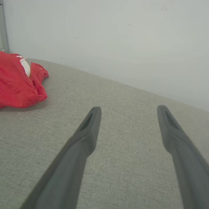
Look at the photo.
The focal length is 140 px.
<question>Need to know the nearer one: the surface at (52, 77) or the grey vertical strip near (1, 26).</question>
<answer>the surface at (52, 77)</answer>
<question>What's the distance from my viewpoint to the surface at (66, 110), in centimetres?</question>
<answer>about 30.5 cm</answer>
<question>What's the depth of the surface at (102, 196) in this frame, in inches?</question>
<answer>about 7.5 in</answer>
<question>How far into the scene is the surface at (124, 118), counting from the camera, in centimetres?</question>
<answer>about 31.2 cm</answer>
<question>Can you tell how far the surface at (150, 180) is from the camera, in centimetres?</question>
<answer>about 21.1 cm</answer>
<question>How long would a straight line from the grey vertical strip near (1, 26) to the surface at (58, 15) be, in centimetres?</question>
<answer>about 28.2 cm</answer>
